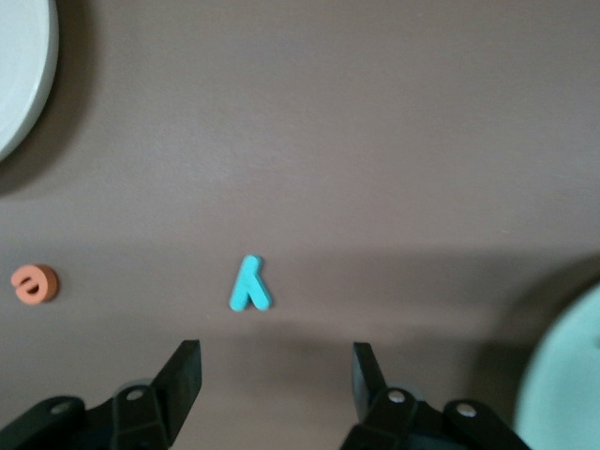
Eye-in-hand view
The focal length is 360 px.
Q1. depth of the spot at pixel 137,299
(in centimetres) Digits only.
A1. 23.5

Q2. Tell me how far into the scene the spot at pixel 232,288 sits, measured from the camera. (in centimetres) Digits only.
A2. 22.7

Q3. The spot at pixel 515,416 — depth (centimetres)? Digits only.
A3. 20.7

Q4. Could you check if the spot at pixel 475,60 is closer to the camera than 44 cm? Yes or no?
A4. Yes.

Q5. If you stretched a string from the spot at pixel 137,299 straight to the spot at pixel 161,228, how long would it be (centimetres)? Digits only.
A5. 5.0

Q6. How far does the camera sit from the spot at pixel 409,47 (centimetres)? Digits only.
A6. 20.8

